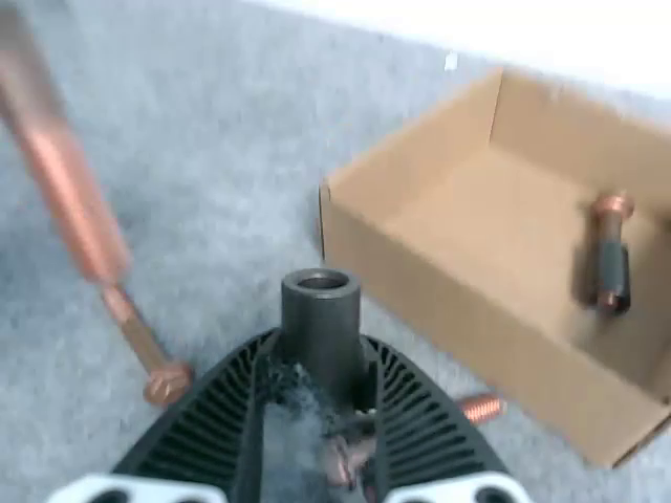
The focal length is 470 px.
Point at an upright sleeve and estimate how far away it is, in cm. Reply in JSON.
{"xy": [322, 304], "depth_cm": 10.9}
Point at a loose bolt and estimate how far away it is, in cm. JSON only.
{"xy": [158, 371], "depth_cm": 18.5}
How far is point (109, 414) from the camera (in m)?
0.186
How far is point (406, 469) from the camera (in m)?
0.080
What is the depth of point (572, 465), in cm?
17.5
